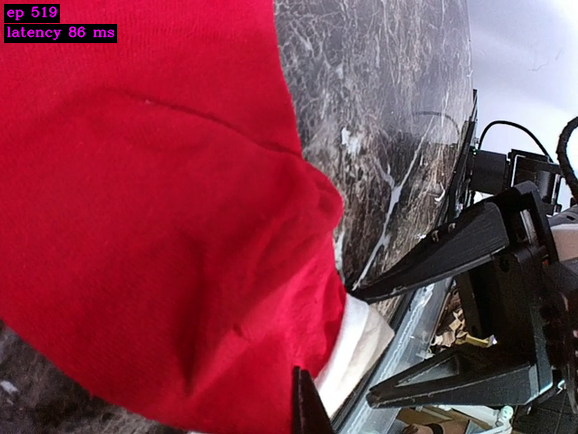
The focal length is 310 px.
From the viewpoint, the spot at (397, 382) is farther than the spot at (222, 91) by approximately 6.5 cm.
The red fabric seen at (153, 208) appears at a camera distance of 5.6 cm.
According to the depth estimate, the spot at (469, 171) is 37.5 cm from the camera.
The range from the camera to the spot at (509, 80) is 43.6 cm.
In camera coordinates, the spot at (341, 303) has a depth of 10.7 cm.
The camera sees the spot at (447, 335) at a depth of 61.5 cm.
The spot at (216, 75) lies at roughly 6.2 cm from the camera.
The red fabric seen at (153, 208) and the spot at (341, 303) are 7.6 cm apart.
